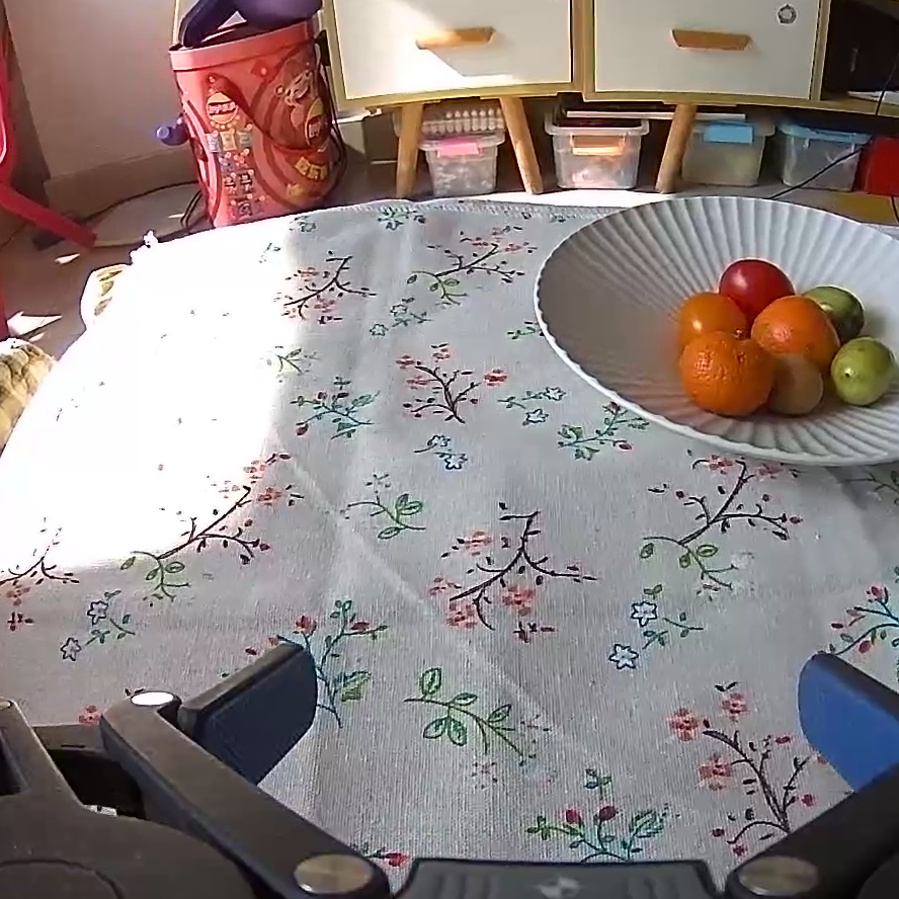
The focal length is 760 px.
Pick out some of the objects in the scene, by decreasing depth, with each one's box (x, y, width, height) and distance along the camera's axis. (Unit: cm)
clear plastic storage box: [777, 120, 94, 71]; 118.6 cm
clear plastic storage box: [681, 115, 94, 72]; 117.9 cm
clear plastic storage box: [420, 135, 84, 62]; 117.1 cm
clear plastic storage box: [546, 116, 102, 73]; 117.0 cm
red toy bucket: [171, 23, 171, 203]; 101.7 cm
red tomato: [719, 259, 76, 62]; 32.5 cm
green fruit: [804, 287, 62, 56]; 31.9 cm
orange fruit: [677, 293, 73, 58]; 31.9 cm
orange fruit: [750, 296, 91, 75]; 29.9 cm
green fruit: [830, 338, 65, 68]; 28.1 cm
orange fruit: [678, 333, 95, 84]; 26.9 cm

